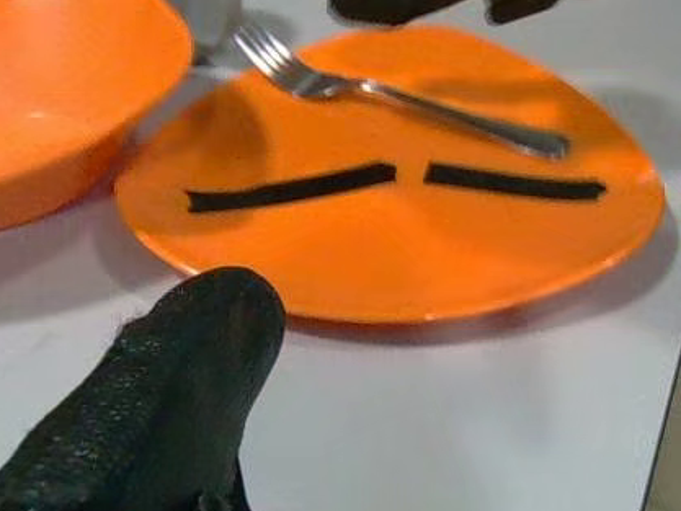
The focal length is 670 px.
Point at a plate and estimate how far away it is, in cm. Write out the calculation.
Location: (378, 214)
Endpoints: (117, 205), (642, 151)
Size in pixels = sqrt((642 - 117)^2 + (205 - 151)^2) = 528 px
Physical size ≈ 22.0 cm
Distance = focal length * physical size / size in pixels = 670 * 22.0 / 528 = 27.9 cm
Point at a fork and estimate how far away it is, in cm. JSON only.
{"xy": [301, 80], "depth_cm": 34.5}
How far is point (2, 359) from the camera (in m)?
0.227
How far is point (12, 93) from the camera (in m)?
0.329
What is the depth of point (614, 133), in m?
0.308
